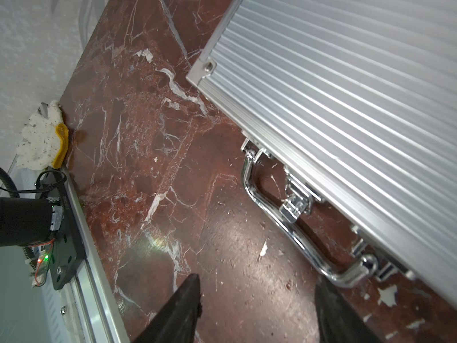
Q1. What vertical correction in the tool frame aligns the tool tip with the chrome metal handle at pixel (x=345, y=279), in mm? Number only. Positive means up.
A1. -20

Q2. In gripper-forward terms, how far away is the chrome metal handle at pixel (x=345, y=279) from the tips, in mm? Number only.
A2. 17

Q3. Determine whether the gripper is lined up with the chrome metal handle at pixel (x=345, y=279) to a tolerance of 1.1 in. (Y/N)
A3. N

